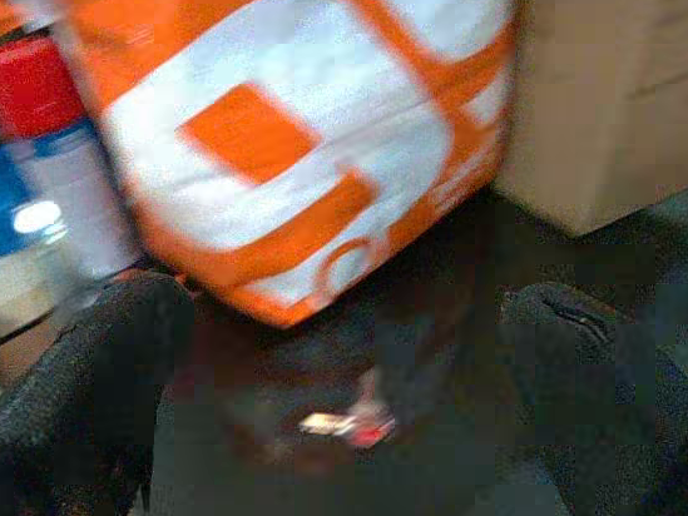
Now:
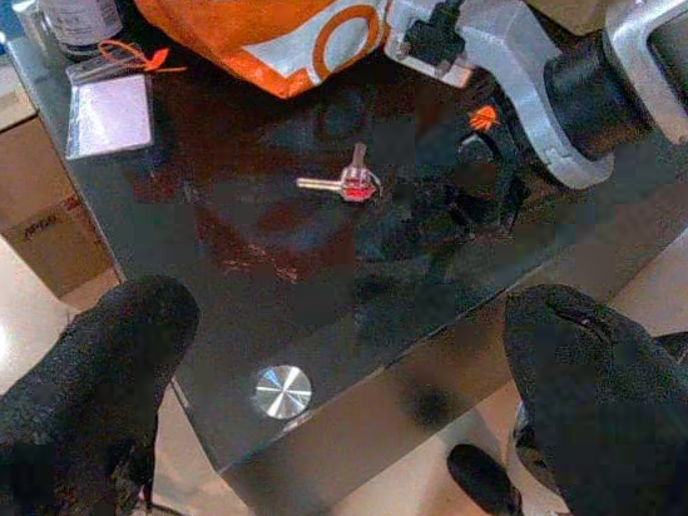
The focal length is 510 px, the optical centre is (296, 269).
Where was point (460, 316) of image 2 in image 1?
out of view
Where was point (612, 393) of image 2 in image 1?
on the gripper
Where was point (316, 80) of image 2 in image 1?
[321, 305]
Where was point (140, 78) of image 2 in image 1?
hidden
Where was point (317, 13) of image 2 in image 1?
[316, 250]
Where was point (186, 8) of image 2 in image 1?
[191, 255]
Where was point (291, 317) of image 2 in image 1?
out of view
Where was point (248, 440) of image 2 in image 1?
out of view
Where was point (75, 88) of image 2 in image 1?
hidden
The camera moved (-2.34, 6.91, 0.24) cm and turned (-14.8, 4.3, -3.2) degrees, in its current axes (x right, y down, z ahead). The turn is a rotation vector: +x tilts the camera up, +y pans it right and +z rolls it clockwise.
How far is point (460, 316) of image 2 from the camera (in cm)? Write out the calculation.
Match in image 1: out of view, so can't triangulate
Depth ≈ 29.2 cm
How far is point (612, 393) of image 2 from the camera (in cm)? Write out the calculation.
Match in image 1: it moves with the camera, so can't triangulate
Depth ≈ 7.0 cm
